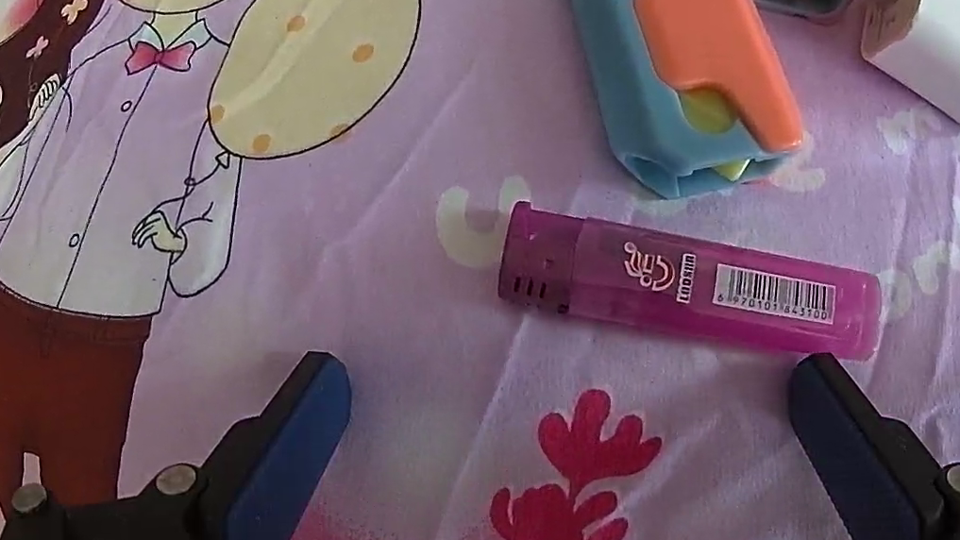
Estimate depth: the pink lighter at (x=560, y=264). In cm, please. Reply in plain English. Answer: The z-distance from the camera to the pink lighter at (x=560, y=264) is 11.0 cm.
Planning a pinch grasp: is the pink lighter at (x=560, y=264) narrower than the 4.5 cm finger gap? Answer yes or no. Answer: yes
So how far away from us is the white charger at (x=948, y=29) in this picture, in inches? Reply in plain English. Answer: The distance between the lens and the white charger at (x=948, y=29) is 4.3 in.
